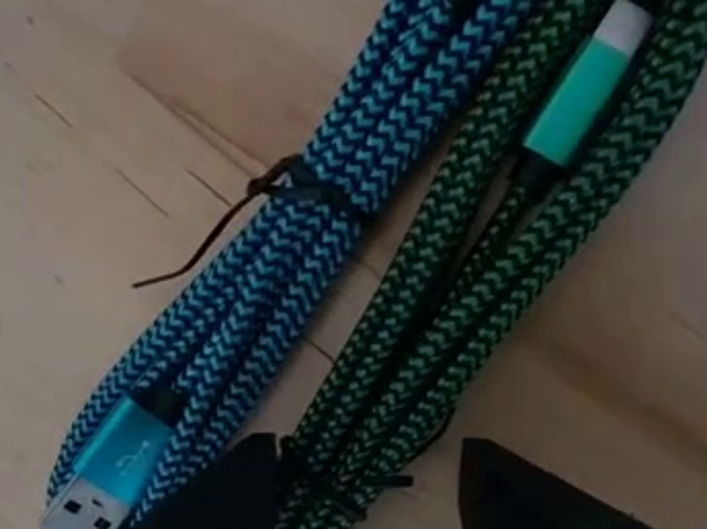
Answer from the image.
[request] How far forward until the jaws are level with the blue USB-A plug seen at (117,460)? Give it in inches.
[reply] The blue USB-A plug seen at (117,460): 0.4 inches.
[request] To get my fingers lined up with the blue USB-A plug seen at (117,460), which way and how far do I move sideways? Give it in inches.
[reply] My estimate is 1.9 inches left.
